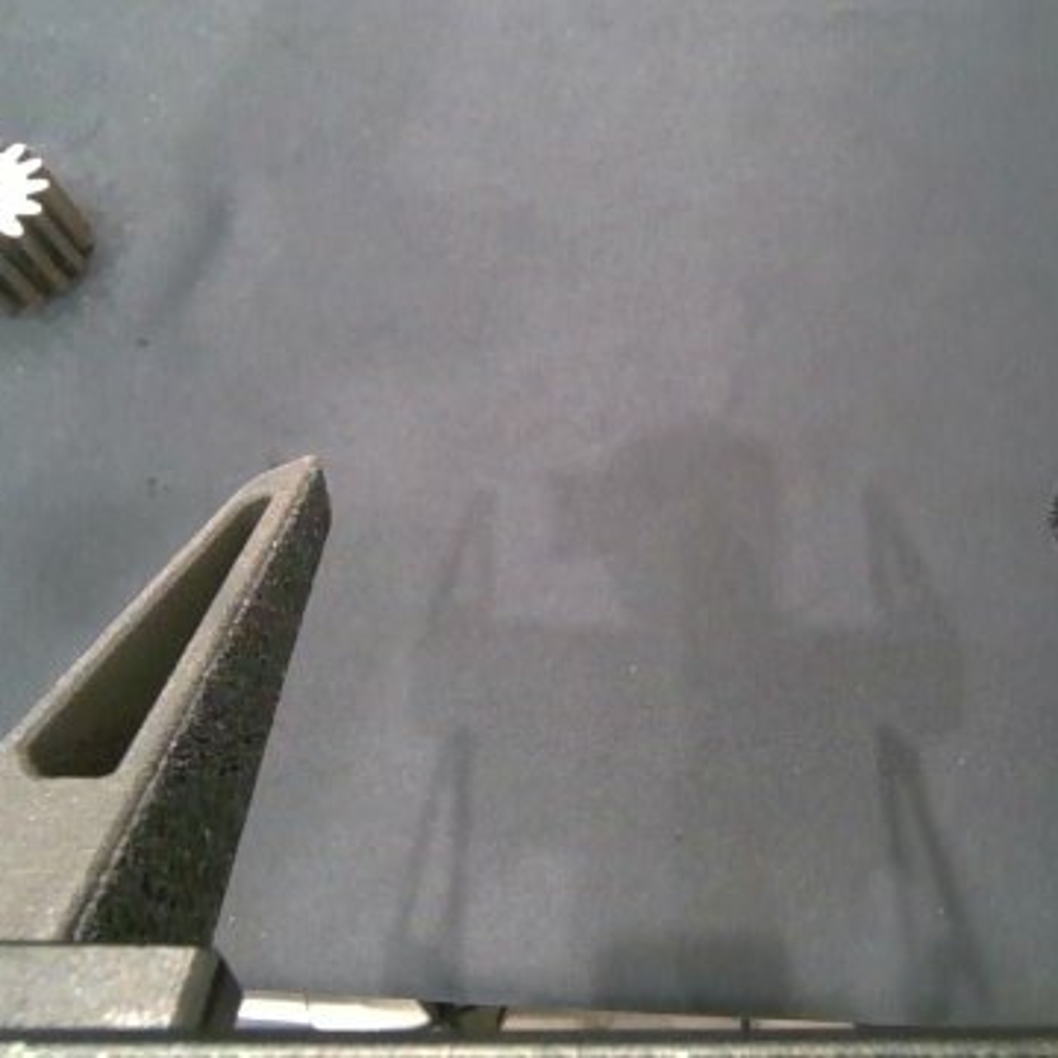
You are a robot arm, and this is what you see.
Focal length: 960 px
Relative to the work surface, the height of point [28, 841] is 155 mm.
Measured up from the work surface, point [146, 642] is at 141 mm.
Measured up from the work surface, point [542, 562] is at 0 mm.
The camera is 229 mm above the work surface.
